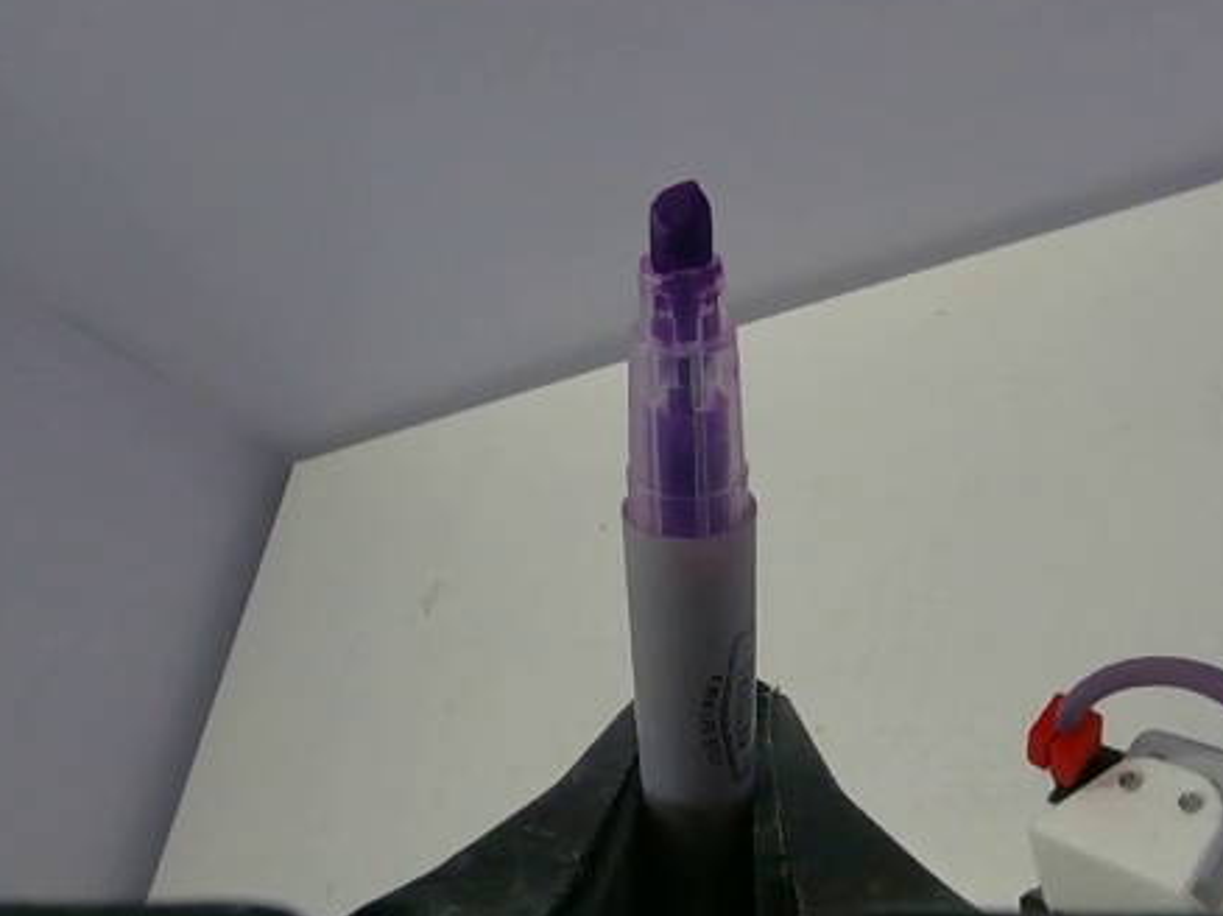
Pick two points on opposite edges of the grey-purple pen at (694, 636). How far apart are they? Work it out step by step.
Physical span: about 1.1 cm
Edges: (632, 636), (752, 636)
Apparent span = 752 - 632 = 120 px
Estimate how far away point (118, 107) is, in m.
0.671
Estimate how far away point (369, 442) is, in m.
0.969
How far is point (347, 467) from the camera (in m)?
0.973
